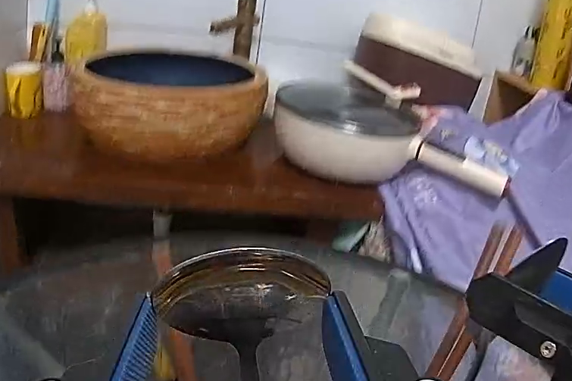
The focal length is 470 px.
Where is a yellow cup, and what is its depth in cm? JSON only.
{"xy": [25, 78], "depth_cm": 92.9}
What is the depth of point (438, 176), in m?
0.789
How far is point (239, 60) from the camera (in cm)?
100.4
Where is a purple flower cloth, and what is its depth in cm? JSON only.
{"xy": [568, 188], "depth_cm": 77.9}
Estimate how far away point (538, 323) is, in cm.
11.6
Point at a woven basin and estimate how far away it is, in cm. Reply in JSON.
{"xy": [151, 106], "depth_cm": 72.2}
